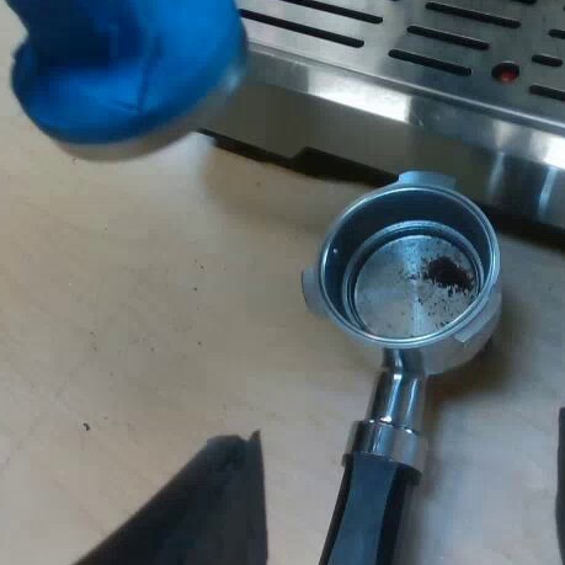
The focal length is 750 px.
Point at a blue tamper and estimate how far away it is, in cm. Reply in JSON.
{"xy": [113, 65], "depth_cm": 14.6}
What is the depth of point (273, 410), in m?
0.289
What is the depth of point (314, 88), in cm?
30.6
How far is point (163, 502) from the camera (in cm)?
9.5
